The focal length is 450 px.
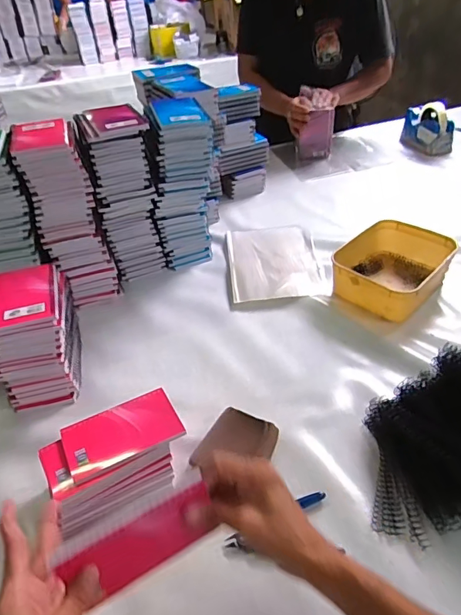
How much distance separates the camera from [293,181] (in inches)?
48.26

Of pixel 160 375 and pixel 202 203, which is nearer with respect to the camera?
pixel 160 375

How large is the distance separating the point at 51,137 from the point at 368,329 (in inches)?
22.94

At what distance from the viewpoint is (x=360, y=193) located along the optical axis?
1.180 metres

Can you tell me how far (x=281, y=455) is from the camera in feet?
1.802

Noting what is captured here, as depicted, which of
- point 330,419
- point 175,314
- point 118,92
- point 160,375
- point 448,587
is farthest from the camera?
point 118,92

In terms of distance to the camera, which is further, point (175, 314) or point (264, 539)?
point (175, 314)

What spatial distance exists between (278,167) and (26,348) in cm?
93.4

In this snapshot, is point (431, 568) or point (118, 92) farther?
point (118, 92)

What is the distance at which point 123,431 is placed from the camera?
52.1 centimetres

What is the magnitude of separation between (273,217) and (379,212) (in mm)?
260

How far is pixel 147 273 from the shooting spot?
2.979 feet

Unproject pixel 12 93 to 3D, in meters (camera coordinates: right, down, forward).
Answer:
(-1.170, -1.145, 2.443)

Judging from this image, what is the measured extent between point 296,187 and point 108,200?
0.594m

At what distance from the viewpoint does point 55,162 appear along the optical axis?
691 mm

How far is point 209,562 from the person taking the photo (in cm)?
45.1

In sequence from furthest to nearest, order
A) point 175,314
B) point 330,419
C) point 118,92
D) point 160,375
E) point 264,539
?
1. point 118,92
2. point 175,314
3. point 160,375
4. point 330,419
5. point 264,539

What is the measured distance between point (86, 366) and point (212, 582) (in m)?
0.378

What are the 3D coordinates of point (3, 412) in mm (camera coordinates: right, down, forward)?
(-326, 151, 640)

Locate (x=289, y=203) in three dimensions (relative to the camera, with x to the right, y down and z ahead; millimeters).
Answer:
(149, -264, 1144)

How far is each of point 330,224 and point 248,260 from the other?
27.2 cm

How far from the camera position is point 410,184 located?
3.851ft

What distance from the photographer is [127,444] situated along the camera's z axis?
0.509 meters
